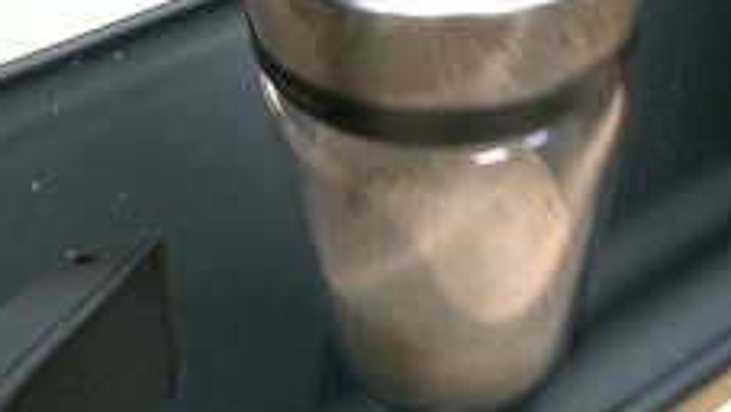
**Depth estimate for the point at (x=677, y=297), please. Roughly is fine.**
~0.17 m

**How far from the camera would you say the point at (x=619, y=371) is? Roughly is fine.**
~0.16 m

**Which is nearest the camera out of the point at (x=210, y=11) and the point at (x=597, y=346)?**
the point at (x=597, y=346)

